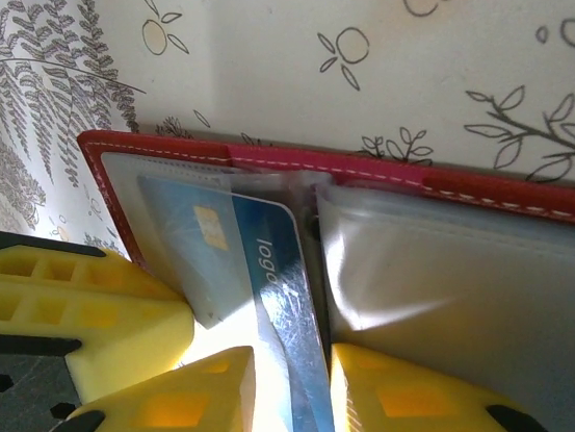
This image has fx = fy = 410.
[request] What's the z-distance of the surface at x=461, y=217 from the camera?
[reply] About 63 millimetres.
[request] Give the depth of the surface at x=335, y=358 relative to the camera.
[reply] About 83 millimetres.
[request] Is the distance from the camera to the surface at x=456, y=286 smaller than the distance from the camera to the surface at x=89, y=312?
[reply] Yes.
